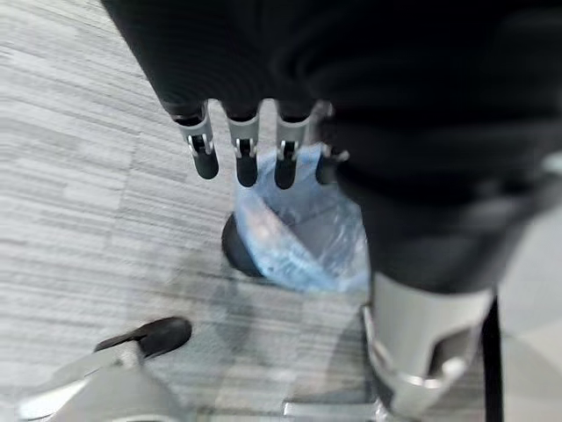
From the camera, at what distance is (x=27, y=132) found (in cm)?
53.5

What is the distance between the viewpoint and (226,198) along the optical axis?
2.098ft

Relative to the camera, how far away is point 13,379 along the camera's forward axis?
0.47 metres

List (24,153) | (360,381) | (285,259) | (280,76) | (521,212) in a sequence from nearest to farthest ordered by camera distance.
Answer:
(521,212) < (280,76) < (285,259) < (24,153) < (360,381)

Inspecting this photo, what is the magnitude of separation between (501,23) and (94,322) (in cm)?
65.8

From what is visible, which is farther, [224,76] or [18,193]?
[18,193]

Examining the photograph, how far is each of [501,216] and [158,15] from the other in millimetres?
81

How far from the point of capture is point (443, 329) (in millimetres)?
78

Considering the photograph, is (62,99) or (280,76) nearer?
(280,76)

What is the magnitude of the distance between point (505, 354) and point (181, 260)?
0.84m

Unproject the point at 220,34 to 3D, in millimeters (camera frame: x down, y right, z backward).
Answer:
(-43, -15, -62)

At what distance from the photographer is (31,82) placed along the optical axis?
0.55m

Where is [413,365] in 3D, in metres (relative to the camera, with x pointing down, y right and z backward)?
(0.051, 0.047, -0.101)

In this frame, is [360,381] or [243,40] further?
[360,381]

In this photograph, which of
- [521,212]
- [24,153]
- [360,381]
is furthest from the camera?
[360,381]

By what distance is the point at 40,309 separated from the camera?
497 millimetres

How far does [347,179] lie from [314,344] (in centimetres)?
67.3

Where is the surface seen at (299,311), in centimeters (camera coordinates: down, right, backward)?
(20.6, 3.2, -66.5)

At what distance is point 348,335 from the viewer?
70.2cm

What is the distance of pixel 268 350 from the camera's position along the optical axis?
0.63m

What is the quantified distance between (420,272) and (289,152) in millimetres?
111

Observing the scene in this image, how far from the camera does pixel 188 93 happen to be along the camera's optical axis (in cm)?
8.9

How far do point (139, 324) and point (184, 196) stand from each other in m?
0.28
